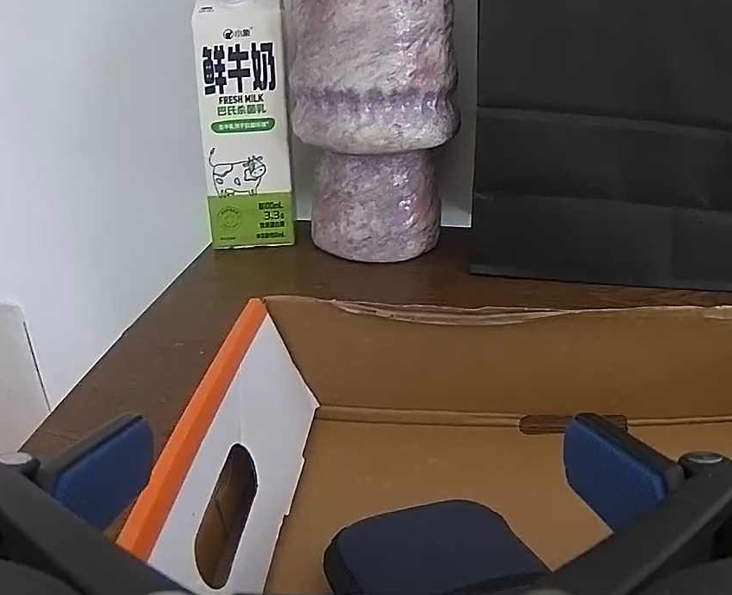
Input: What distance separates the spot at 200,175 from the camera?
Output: 25.3 inches
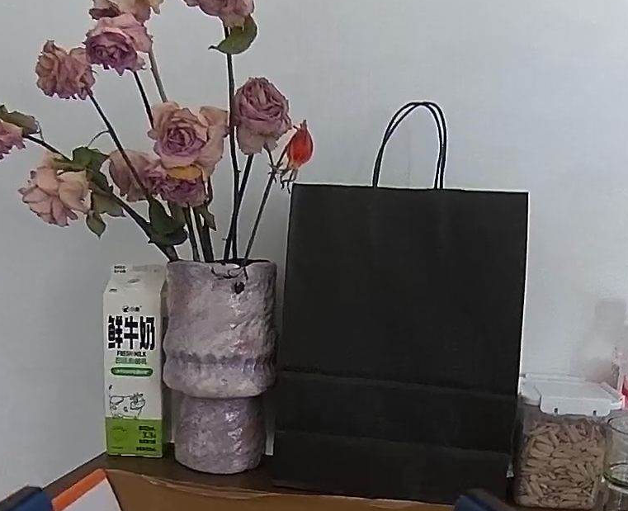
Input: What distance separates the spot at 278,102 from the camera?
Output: 23.2 inches
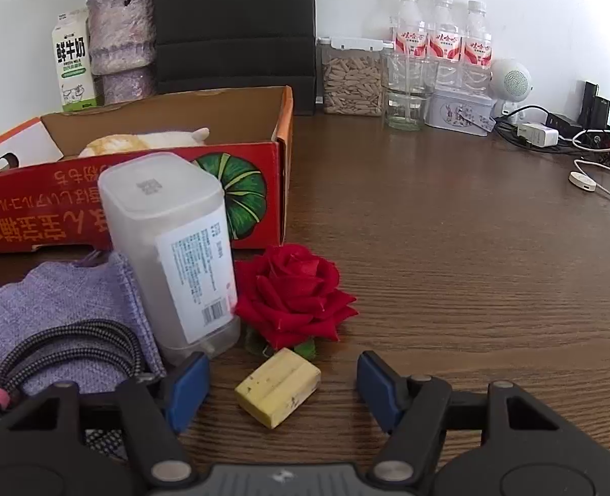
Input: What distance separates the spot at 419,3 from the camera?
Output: 20.8 inches
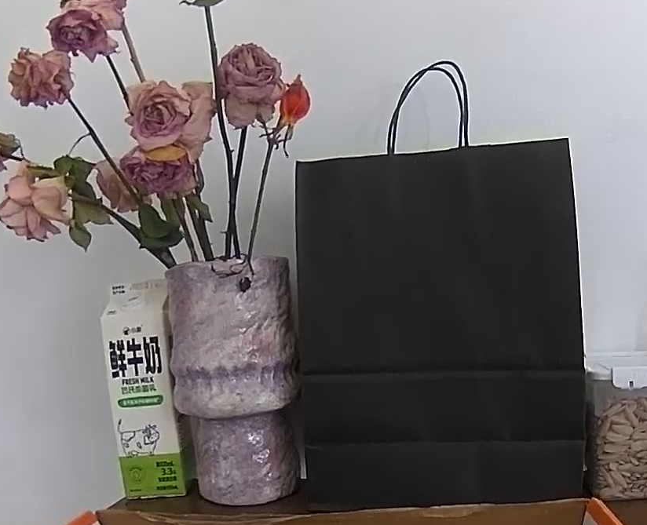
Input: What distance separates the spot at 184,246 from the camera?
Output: 23.5 inches
